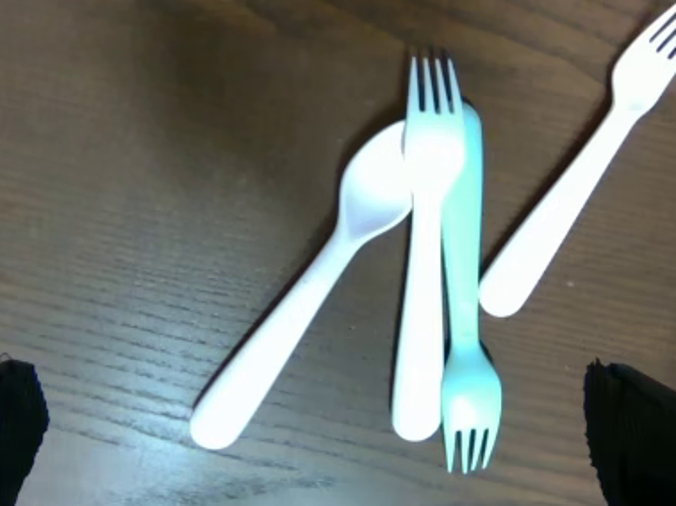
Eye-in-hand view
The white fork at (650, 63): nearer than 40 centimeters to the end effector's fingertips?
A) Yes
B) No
A) Yes
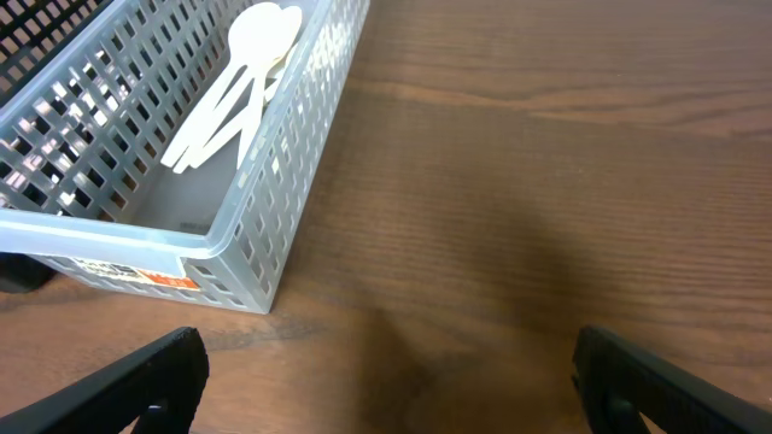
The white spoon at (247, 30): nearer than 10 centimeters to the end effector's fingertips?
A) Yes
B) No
B) No
